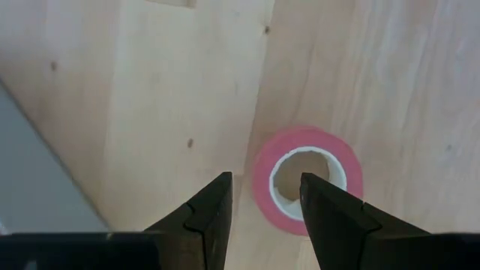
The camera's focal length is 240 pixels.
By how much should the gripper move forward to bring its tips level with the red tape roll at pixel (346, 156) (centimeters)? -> 2.4 cm.
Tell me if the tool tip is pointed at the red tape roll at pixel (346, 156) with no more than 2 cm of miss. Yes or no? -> No.
